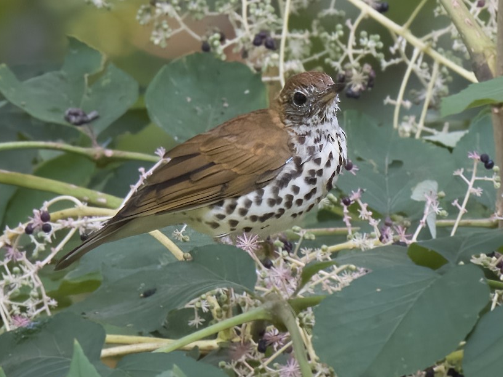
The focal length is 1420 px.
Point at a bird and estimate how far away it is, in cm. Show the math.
Pixel: (241, 171)
Opposite edges: (55, 268), (337, 122)
Apparent span = √((337 - 55)² + (268 - 122)²) = 318 px
Physical span ≈ 18.1 cm
Distance = focal length × physical span / apparent span = 1420 × 18.1 / 318 = 80.8 cm
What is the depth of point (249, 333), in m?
0.653
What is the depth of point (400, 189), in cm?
72.9
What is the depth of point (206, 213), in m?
0.810
